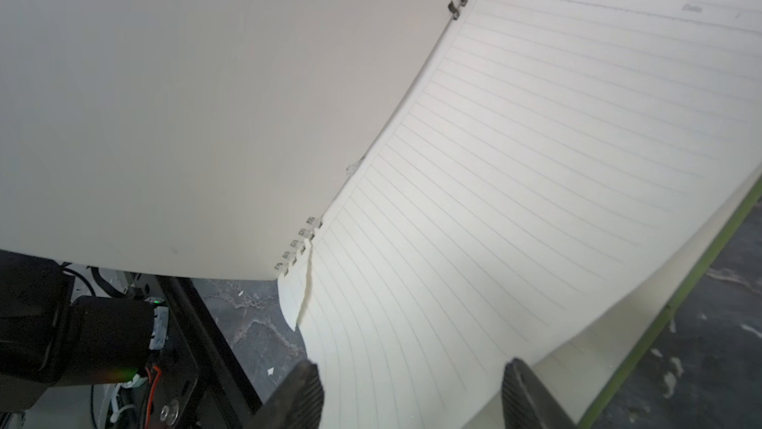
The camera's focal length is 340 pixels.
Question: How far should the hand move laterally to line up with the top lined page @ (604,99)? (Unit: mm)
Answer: 87 right

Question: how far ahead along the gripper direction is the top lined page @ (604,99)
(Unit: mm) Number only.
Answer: 94

